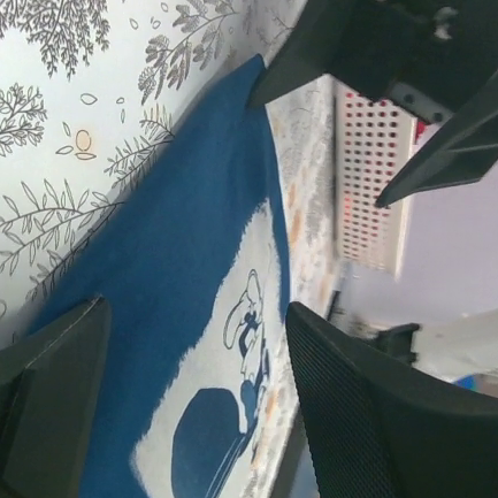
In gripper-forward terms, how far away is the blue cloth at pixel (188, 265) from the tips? 3.9 centimeters
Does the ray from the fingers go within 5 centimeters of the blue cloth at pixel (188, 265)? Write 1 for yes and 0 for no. 1
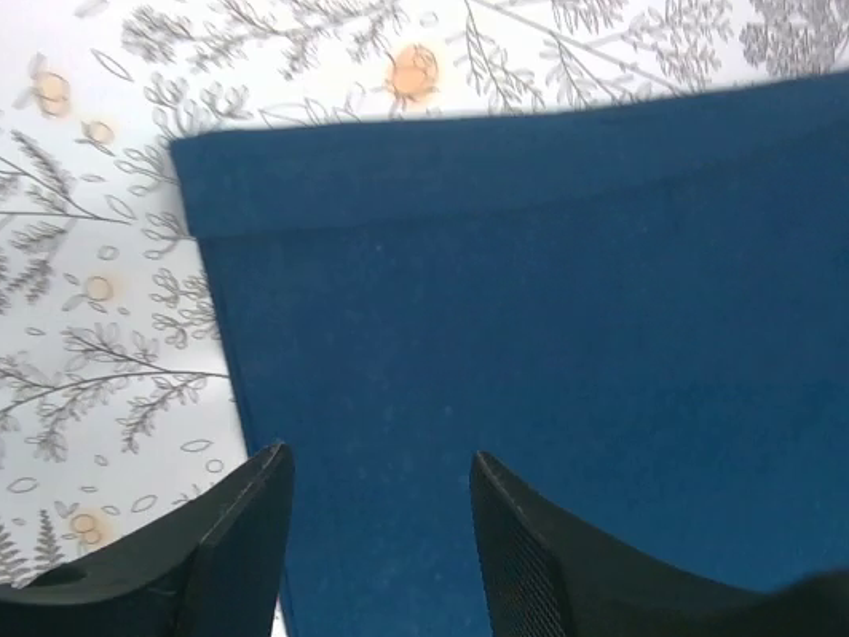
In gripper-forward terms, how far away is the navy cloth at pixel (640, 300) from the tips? 12.4 centimeters
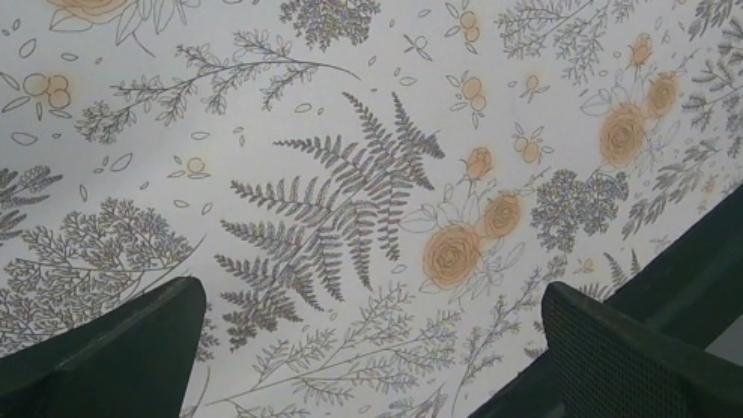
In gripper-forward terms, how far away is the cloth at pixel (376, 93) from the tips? 16.4 centimeters
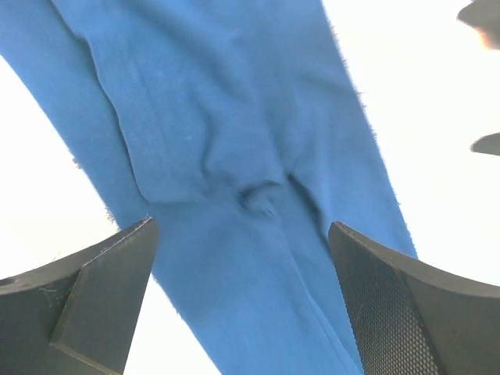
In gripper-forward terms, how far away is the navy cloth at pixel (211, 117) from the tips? 9.1 centimeters
